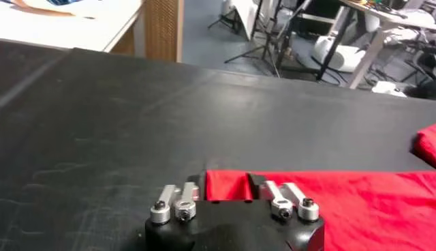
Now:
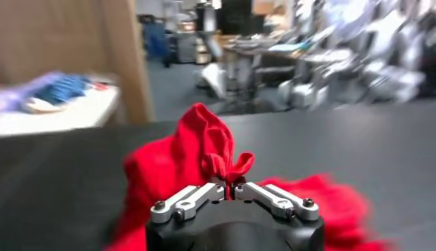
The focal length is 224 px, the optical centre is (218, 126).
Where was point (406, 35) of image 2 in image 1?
out of view
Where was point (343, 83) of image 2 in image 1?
[386, 53]
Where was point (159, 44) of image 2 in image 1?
out of view
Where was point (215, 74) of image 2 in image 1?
[247, 8]
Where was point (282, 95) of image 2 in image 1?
[317, 51]
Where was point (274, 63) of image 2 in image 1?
[316, 10]
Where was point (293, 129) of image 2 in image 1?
[408, 129]
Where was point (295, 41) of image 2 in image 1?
out of view
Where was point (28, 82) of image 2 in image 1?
out of view
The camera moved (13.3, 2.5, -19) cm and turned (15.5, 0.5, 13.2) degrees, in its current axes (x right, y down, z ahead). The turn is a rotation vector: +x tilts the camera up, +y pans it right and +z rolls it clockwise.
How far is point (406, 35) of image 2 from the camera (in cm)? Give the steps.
Same point in image 1: out of view, so can't triangulate
Depth by eye ~ 157.3 cm
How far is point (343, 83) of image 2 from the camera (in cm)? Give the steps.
Same point in image 1: (386, 53)
Lens distortion: small
Corrected for the turn = (386, 53) rotated by (-15.5, -0.5, -13.2) degrees = (359, 83)
Shift in x = 359 - 343 = 16 px
Pixels from centre = 359 - 218 = 141 px
Depth = (focal length * move right - pixels from centre * move ahead) / shift = (224 * 13.3 - 141 * (-19)) / 16 = (2979.2 - (-2679)) / 16 = 5658.2 / 16 = 353.6 cm
